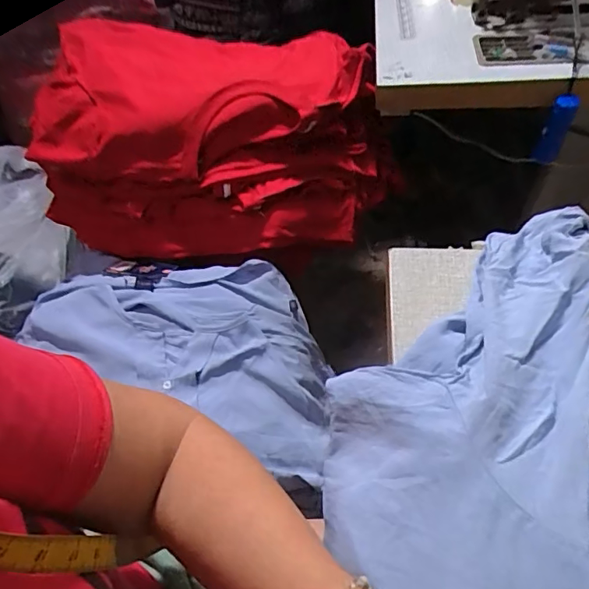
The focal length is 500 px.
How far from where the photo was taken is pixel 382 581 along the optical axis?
28.5 cm

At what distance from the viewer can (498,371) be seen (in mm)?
328

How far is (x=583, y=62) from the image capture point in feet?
2.082

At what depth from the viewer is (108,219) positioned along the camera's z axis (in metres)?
0.780

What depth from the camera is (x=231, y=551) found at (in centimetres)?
28.6

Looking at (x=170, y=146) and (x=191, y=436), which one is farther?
(x=170, y=146)

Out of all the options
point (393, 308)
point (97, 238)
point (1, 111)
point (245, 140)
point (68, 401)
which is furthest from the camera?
point (1, 111)

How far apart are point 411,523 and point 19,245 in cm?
113.8

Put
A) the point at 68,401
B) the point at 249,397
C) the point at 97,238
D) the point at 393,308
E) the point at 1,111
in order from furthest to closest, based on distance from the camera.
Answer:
the point at 1,111 → the point at 97,238 → the point at 249,397 → the point at 393,308 → the point at 68,401

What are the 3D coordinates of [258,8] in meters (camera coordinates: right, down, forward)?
(-0.068, -0.538, 0.933)

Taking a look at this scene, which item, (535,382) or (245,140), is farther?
(245,140)

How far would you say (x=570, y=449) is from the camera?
304mm

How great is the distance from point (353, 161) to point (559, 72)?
284mm

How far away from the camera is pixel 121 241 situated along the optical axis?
796 millimetres

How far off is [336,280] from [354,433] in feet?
3.042

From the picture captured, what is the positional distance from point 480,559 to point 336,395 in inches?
5.38

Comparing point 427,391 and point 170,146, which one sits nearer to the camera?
point 427,391

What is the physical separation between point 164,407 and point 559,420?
0.860 feet

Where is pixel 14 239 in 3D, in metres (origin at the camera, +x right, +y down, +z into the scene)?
(-0.648, -0.127, 1.149)

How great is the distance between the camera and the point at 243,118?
0.694 m

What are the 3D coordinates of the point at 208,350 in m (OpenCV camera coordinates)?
(-0.115, 0.075, 0.662)

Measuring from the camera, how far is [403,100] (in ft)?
2.188

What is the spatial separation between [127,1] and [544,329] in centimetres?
117.3
